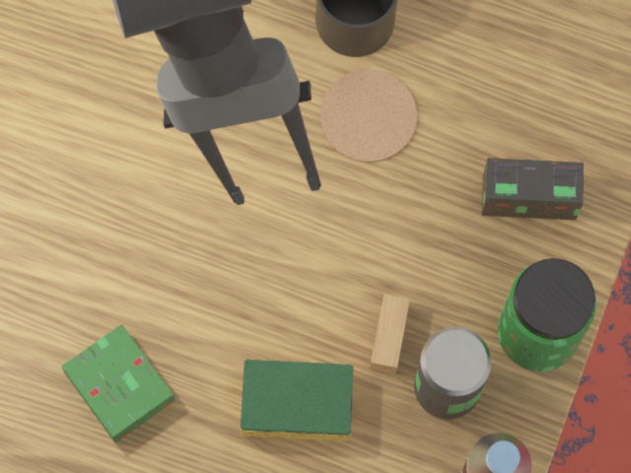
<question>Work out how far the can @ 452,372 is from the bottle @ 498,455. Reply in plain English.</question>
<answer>The distance is about 0.09 metres.</answer>
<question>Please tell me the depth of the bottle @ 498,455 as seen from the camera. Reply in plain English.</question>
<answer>Its depth is about 2.08 metres.</answer>
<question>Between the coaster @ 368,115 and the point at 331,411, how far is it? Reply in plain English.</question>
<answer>The distance is about 0.32 metres.</answer>
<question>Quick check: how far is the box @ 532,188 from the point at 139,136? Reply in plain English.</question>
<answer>roughly 0.40 metres</answer>
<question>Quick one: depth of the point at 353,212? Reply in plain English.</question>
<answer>Looks like 2.27 metres.</answer>
